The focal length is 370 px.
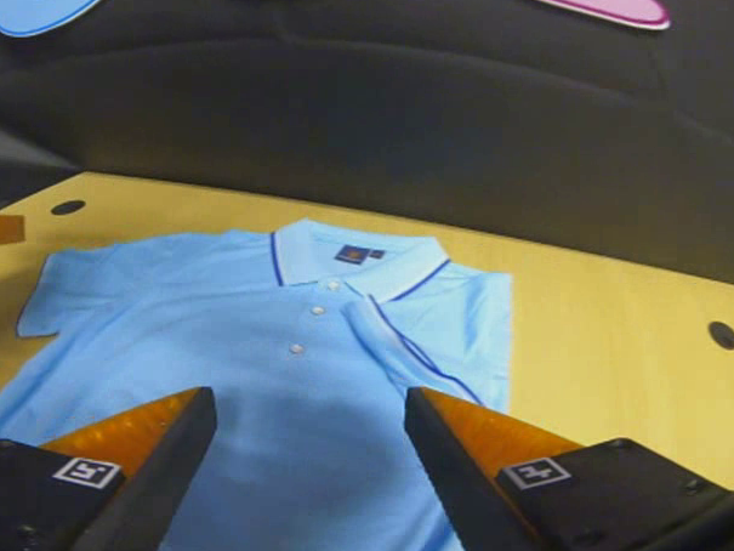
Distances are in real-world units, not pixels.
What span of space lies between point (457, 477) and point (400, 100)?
34.9 cm

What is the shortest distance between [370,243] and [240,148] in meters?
0.215

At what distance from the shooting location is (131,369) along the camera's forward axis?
0.735ft

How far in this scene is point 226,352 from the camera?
0.258 metres

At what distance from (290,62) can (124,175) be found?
40.1 centimetres

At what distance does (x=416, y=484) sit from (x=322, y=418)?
83 mm

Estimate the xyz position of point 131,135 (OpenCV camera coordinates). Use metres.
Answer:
(-0.340, -0.238, 0.421)

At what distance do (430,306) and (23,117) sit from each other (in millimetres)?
669

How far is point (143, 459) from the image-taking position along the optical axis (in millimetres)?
76

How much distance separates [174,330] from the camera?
26.6cm

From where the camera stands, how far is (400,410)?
237mm

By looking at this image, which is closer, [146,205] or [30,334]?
[30,334]

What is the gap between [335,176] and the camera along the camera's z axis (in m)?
0.435

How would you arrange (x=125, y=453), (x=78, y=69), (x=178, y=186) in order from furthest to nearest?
(x=178, y=186) > (x=78, y=69) > (x=125, y=453)

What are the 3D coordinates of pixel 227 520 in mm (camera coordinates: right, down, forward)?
(-70, 161, 149)

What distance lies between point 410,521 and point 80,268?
15.84 inches

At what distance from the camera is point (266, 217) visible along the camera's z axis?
452 mm

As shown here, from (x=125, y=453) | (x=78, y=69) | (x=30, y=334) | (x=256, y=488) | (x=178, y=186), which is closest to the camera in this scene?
(x=125, y=453)

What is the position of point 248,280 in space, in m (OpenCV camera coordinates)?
(-0.111, 0.006, 0.335)

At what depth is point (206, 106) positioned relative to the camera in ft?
1.200

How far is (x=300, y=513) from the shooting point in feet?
0.533

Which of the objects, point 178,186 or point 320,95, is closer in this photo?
point 320,95

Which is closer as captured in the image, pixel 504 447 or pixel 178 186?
pixel 504 447
